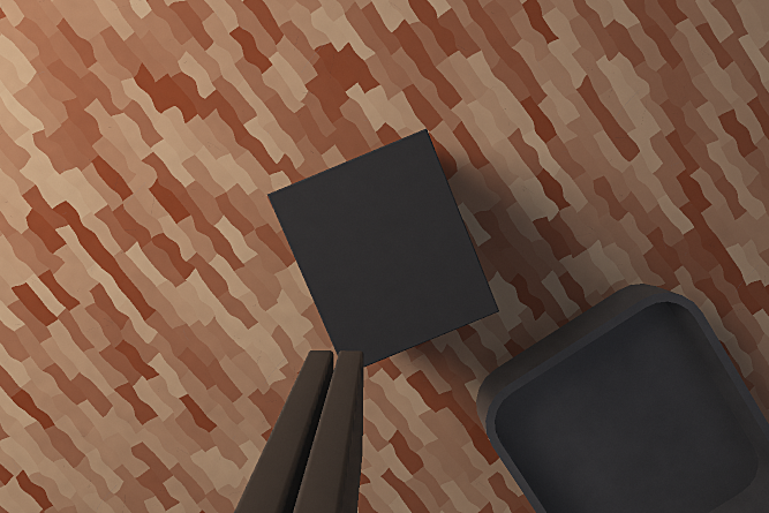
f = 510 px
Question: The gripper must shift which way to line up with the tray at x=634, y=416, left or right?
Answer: Right

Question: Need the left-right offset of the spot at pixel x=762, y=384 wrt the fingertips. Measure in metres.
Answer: Right 0.291m

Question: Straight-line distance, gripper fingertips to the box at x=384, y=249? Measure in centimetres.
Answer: 16.4cm

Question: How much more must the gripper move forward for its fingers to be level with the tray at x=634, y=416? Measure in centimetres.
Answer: 25.4cm

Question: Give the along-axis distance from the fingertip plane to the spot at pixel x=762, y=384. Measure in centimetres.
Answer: 26.0cm

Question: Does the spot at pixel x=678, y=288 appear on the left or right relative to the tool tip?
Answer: Right

